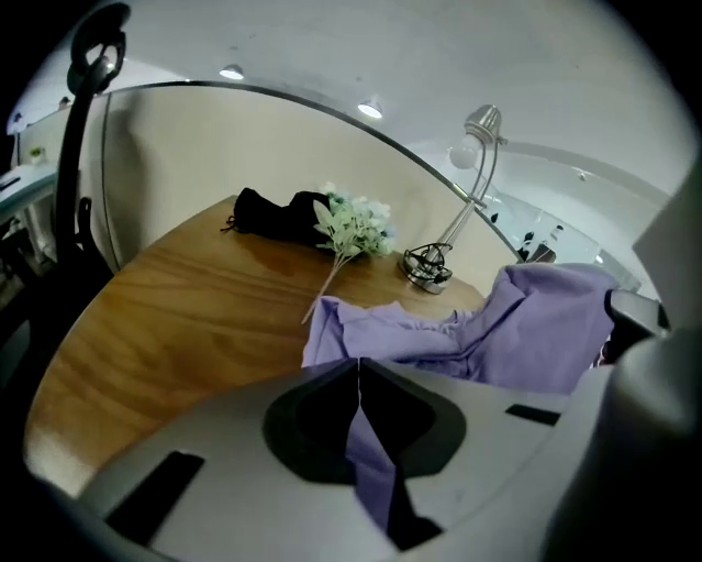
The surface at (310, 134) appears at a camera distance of 0.294m.
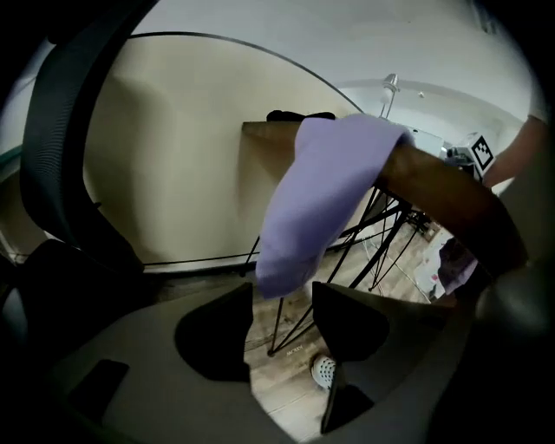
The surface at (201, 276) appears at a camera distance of 0.635m.
